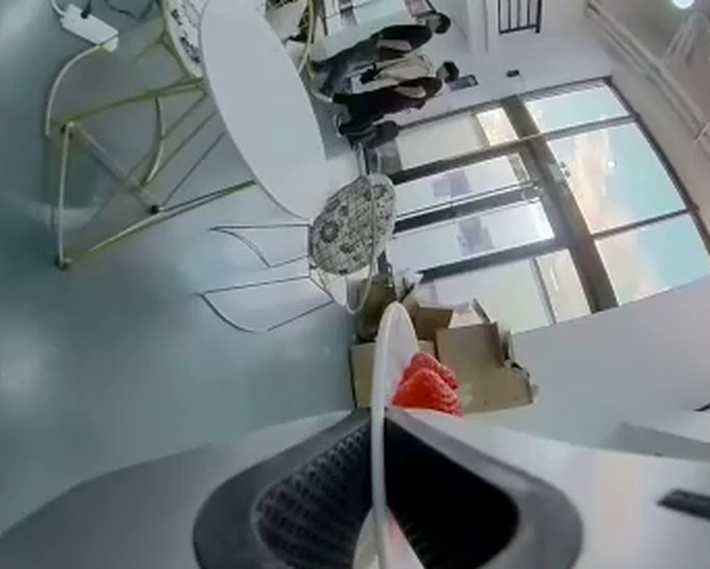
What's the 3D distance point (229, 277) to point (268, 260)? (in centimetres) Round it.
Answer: 37 cm
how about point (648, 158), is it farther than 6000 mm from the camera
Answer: Nope
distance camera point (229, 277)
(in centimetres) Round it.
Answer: 134 cm
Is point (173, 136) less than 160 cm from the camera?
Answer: Yep
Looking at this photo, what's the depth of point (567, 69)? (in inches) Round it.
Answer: 143 in
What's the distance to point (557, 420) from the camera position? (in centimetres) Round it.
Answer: 263 cm
